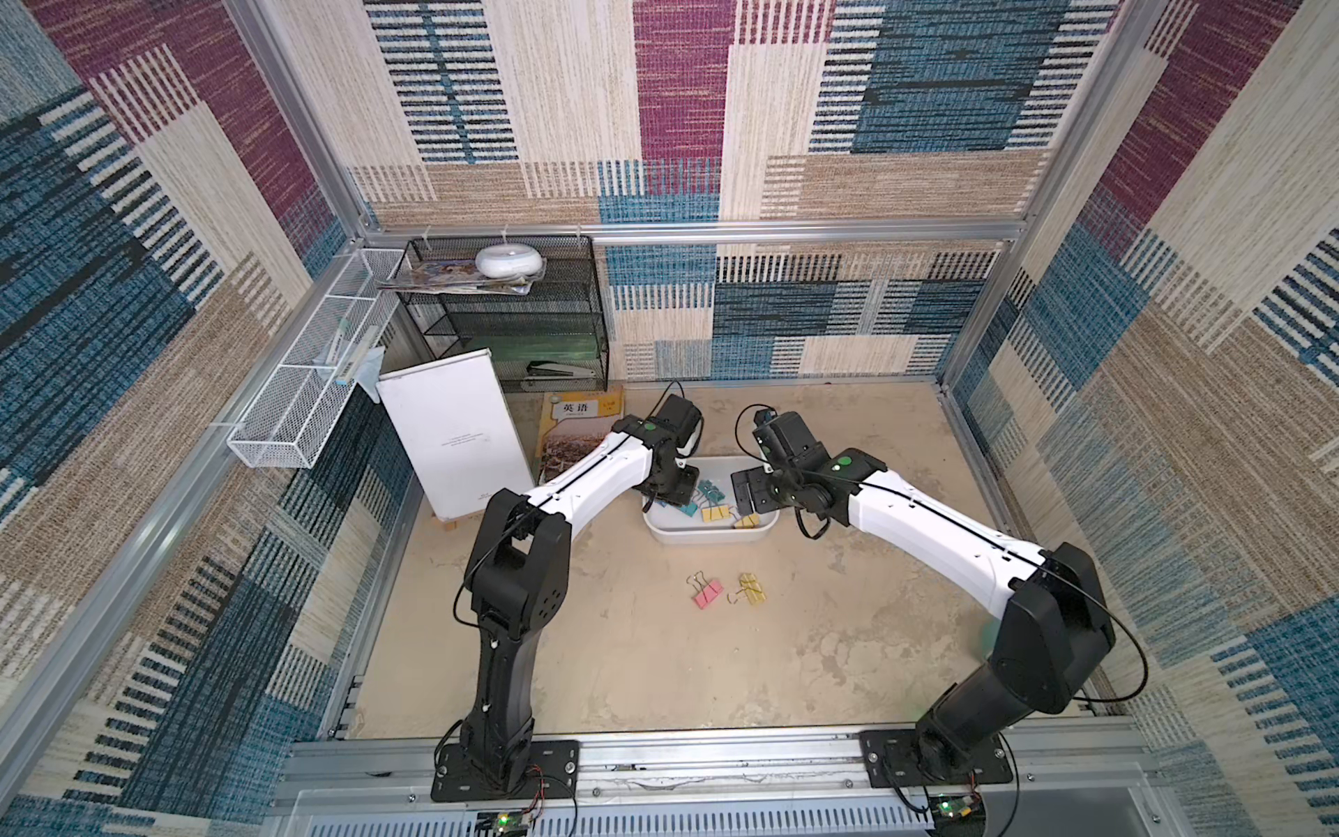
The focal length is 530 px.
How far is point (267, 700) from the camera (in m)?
0.732
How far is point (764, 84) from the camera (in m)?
0.786
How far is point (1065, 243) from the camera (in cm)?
89.3
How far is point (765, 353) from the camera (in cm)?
121.7
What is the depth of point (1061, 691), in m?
0.443
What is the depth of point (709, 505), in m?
1.010
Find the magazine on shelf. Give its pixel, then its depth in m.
(463, 277), 0.917 m
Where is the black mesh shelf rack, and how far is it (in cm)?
(549, 338), 111.5 cm
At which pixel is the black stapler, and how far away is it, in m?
(540, 367), 1.124 m
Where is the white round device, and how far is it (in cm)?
(510, 261), 88.1 cm
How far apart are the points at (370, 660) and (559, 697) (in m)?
0.319
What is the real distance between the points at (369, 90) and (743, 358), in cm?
81.9
